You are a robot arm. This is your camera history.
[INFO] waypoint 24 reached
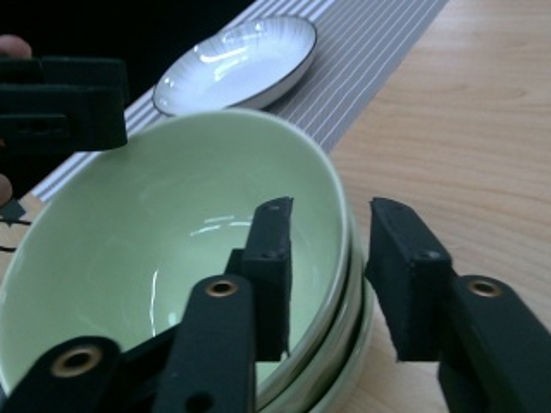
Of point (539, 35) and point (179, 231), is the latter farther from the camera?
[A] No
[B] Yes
A
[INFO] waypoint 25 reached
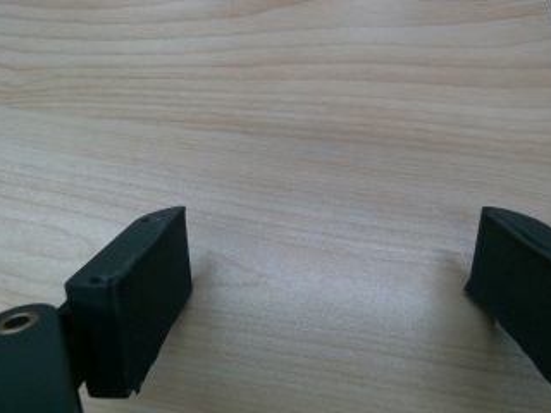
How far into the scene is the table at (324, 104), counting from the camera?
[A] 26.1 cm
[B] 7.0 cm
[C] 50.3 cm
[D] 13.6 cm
D
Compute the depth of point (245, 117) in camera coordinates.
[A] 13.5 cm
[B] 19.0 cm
A
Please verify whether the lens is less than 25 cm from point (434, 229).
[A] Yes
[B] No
A
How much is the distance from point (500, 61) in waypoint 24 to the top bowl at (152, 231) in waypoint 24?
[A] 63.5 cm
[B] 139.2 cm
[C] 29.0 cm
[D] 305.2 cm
C
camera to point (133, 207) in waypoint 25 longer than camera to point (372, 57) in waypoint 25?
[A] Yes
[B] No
B
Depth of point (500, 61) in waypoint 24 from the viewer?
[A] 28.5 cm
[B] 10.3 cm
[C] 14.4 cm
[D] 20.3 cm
A
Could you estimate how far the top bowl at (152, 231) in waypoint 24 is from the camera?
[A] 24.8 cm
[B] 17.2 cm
B
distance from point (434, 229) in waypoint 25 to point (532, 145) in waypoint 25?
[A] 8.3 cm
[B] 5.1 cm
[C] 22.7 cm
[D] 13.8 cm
B
